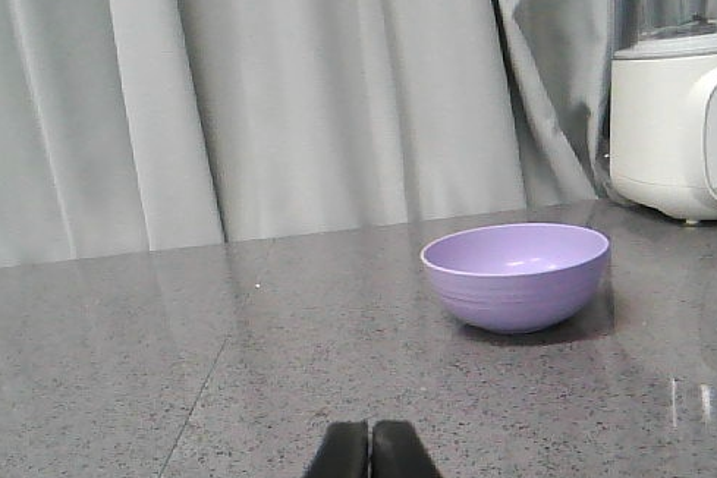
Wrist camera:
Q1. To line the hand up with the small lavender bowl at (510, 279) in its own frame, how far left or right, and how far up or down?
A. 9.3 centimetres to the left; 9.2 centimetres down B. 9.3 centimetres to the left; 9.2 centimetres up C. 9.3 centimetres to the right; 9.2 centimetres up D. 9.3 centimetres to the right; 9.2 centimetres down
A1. D. 9.3 centimetres to the right; 9.2 centimetres down

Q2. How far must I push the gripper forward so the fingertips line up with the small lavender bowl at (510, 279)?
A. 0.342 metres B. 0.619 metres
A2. A. 0.342 metres

